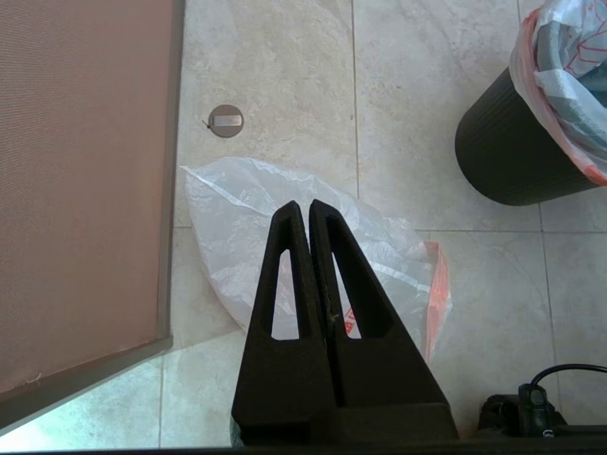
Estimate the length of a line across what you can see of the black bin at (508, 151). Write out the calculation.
Physical size ~ 18.2 cm
Endpoints: (472, 105), (546, 199)
Apparent size = sqrt((546 - 472)**2 + (199 - 105)**2) = 120 px
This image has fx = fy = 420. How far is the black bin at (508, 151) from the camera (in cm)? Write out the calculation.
Depth = focal length * physical size / apparent size = 420 * 18.2 / 120 = 63.7 cm
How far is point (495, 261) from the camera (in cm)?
67.2
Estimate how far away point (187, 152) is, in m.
0.69
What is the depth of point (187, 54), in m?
0.73
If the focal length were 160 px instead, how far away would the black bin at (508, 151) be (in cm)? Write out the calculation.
Depth = focal length * physical size / apparent size = 160 * 18.2 / 120 = 24.3 cm
